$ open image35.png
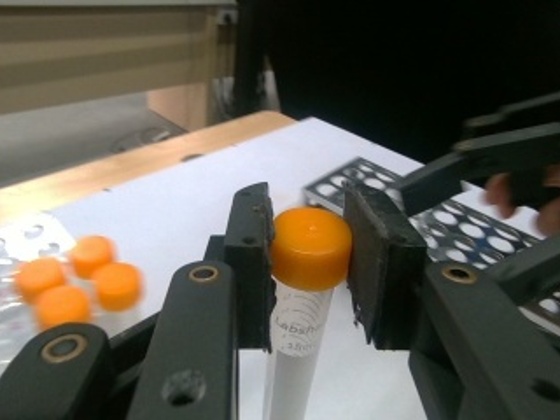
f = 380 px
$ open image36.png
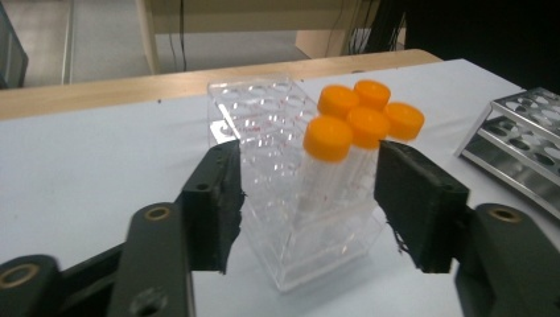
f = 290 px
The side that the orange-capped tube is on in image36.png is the right.
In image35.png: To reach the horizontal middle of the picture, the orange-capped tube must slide right.
